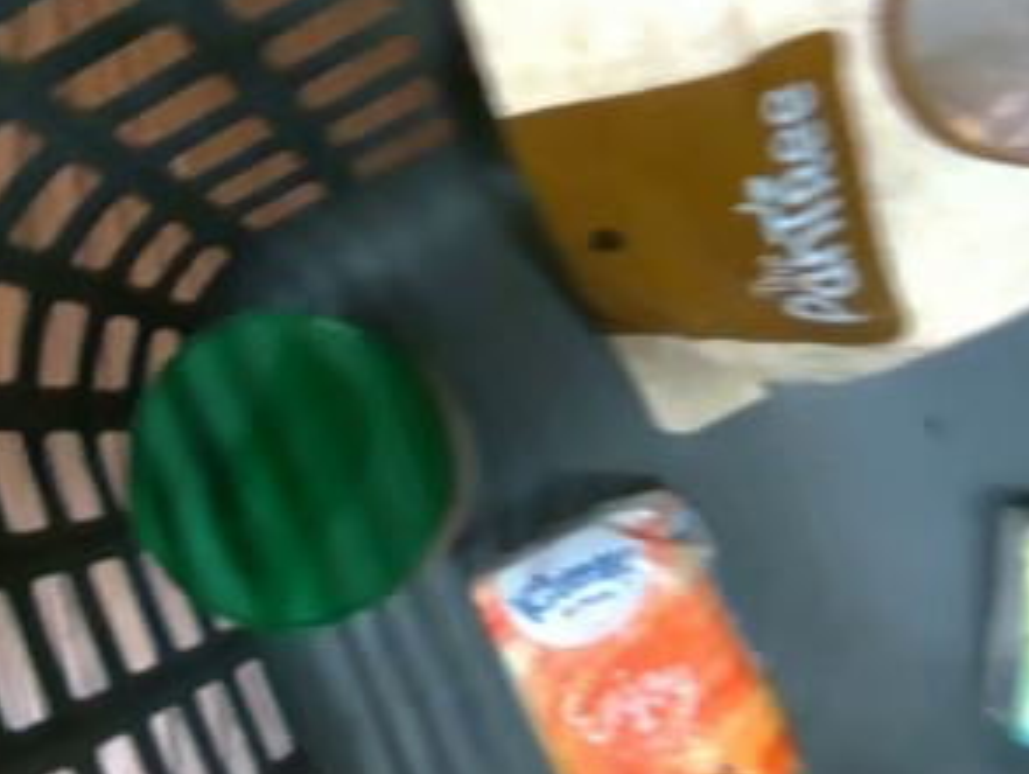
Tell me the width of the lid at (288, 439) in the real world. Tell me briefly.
I'd put it at 2.6 in.

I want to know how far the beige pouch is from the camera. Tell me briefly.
Approximately 8.5 in.

